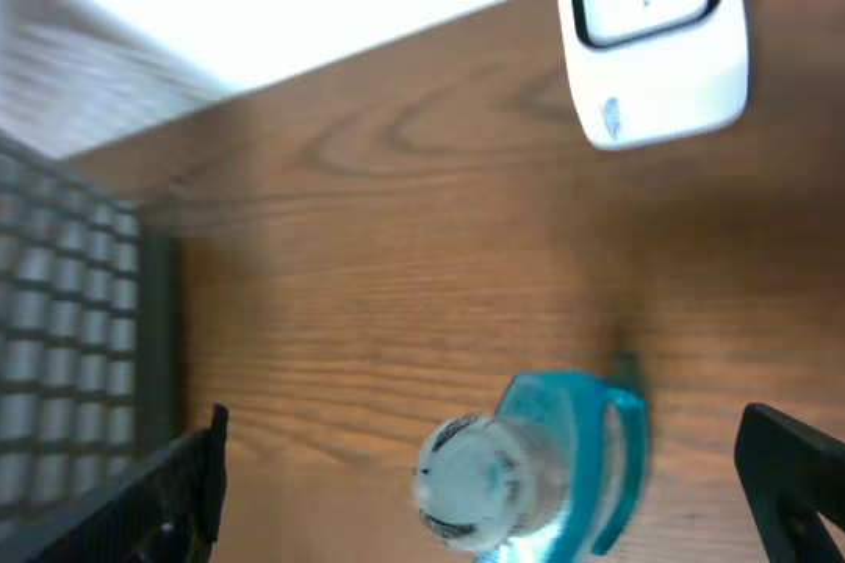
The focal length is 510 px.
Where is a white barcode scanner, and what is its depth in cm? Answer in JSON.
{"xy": [654, 49], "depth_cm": 25.4}
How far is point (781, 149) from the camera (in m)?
0.28
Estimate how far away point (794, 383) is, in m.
0.24
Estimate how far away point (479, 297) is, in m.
0.33
